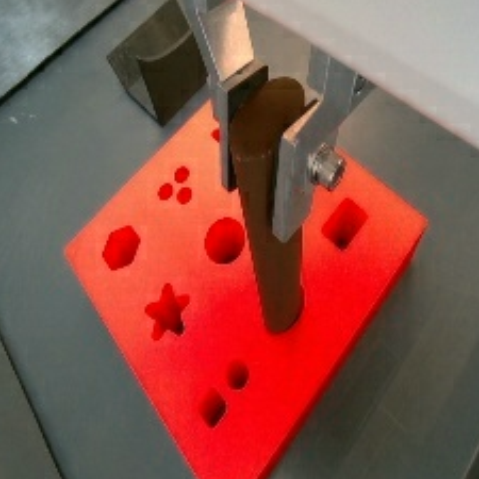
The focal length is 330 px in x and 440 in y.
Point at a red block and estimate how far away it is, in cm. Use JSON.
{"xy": [230, 392], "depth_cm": 24.0}
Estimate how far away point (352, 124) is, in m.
0.380
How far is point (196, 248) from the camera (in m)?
0.289
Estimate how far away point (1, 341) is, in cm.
33.0
